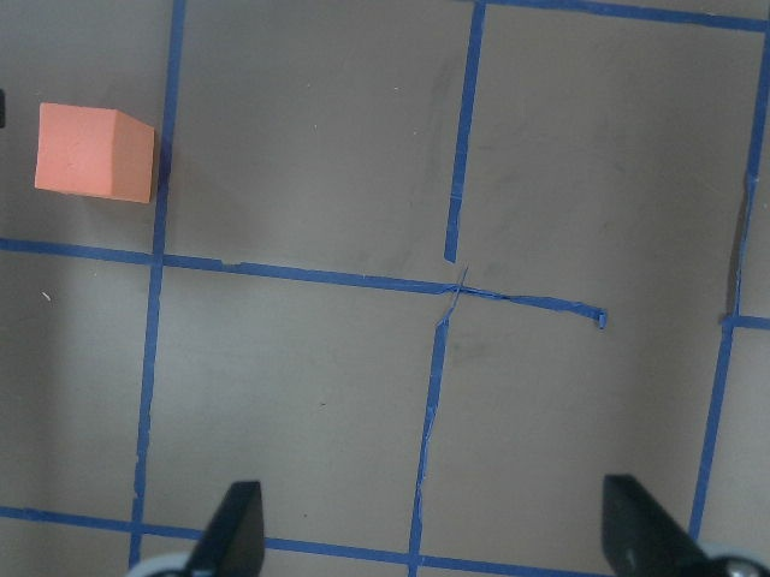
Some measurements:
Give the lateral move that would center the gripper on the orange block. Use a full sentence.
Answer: I need to move sideways to line up with the orange block, and the move is 226 mm left.
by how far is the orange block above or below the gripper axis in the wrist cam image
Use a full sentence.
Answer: In the eye-in-hand camera, the up/down gap between the gripper's aim and the orange block is 133 mm up.
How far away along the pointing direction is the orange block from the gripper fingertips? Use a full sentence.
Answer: The approach-axis offset between the TCP and the orange block is 255 mm.
